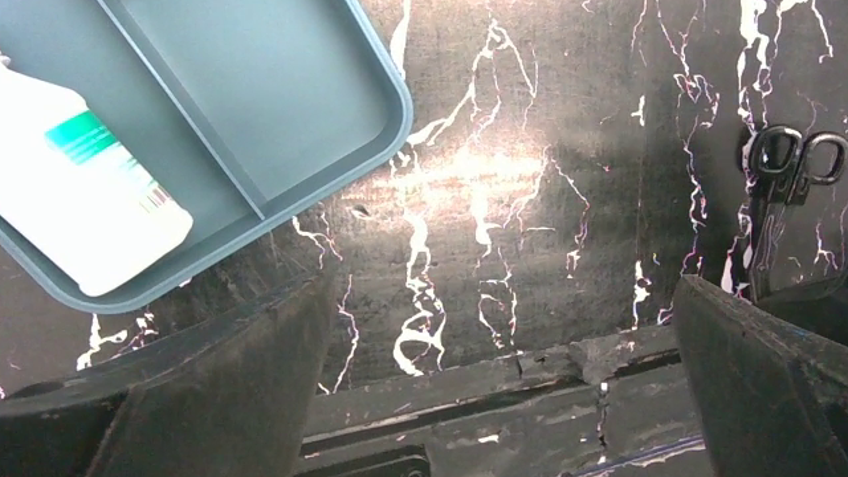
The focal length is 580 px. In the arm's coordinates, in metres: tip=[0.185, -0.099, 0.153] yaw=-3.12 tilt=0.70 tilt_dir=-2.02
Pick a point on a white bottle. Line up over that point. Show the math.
White bottle: pixel (47, 164)
Where the gripper would land: (402, 180)
Error right in the image ≈ -0.126 m
Error up in the image ≈ 0.023 m
Image right, in the arm's axes = (cos(yaw), sin(yaw)) = (cos(-3.12), sin(-3.12)) = (-1.000, -0.022)
Image up, in the arm's axes = (-sin(yaw), cos(yaw)) = (0.022, -1.000)
Move = error right × image right + error up × image up = -0.126 × (-1.000, -0.022) + 0.023 × (0.022, -1.000) = (0.127, -0.020) m
New position = tip + move = (0.185, -0.099) + (0.127, -0.020) = (0.312, -0.119) m
Distance to move = √(0.127² + (-0.020)²) = 0.129 m
Lined up already (within 0.02 m)? 0.129 ≥ 0.02, so no
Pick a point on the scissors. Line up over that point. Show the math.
Scissors: pixel (783, 151)
Where the gripper would land: (402, 180)
Error right in the image ≈ 0.231 m
Error up in the image ≈ 0.004 m
Image right, in the arm's axes = (cos(yaw), sin(yaw)) = (cos(-3.12), sin(-3.12)) = (-1.000, -0.022)
Image up, in the arm's axes = (-sin(yaw), cos(yaw)) = (0.022, -1.000)
Move = error right × image right + error up × image up = 0.231 × (-1.000, -0.022) + 0.004 × (0.022, -1.000) = (-0.231, -0.009) m
New position = tip + move = (0.185, -0.099) + (-0.231, -0.009) = (-0.046, -0.108) m
Distance to move = √((-0.231)² + (-0.009)²) = 0.231 m
Lined up already (within 0.02 m)? 0.231 ≥ 0.02, so no
